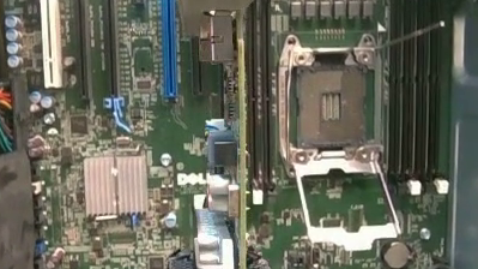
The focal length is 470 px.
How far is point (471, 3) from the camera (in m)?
0.326
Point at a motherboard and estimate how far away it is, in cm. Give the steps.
Pixel: (129, 93)
Edges: (29, 115), (450, 74)
Span in the image = √((450 − 29)² + (115 − 74)²) = 423 px
Real span ≈ 30.6 cm
Depth = focal length × real span ÷ span in the image = 470 × 30.6 ÷ 423 = 34.0 cm
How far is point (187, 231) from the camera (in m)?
0.350
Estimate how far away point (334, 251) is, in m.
0.356
